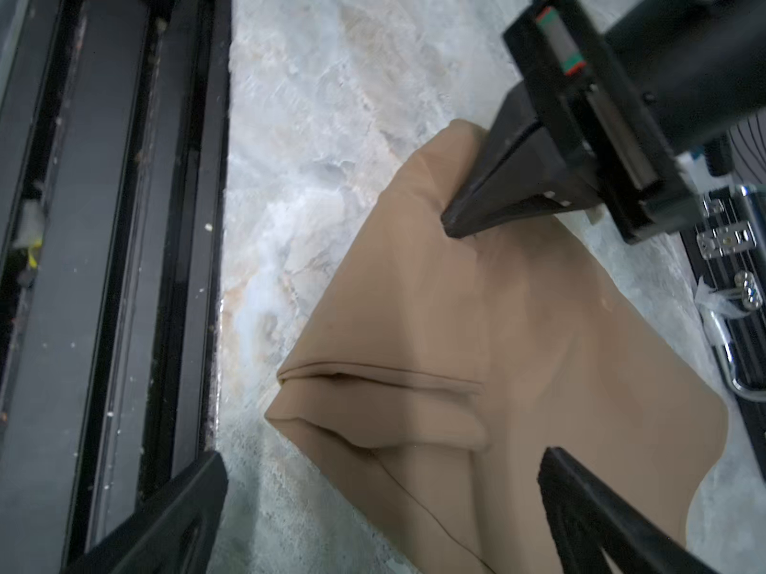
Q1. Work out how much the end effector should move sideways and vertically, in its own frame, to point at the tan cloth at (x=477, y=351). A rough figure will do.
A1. Right 6 centimeters, down 2 centimeters.

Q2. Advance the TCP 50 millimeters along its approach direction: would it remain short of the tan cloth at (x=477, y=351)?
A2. Yes.

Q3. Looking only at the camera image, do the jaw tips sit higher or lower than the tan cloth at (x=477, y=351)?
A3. Lower.

